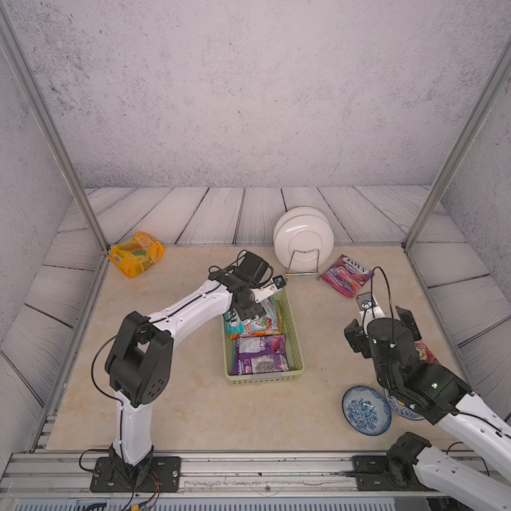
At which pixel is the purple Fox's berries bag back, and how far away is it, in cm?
(254, 354), 88.6 cm
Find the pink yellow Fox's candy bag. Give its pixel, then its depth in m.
(279, 331), 0.947 m
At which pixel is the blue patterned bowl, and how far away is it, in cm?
(365, 410), 83.3 cm
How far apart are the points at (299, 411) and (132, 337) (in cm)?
53.0
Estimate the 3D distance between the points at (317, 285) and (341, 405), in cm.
42.3
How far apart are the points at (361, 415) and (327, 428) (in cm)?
9.4
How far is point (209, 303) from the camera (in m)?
0.604
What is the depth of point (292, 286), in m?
1.117
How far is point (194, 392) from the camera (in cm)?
87.8
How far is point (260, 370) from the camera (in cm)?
85.5
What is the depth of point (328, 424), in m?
0.823
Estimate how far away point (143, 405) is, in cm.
51.0
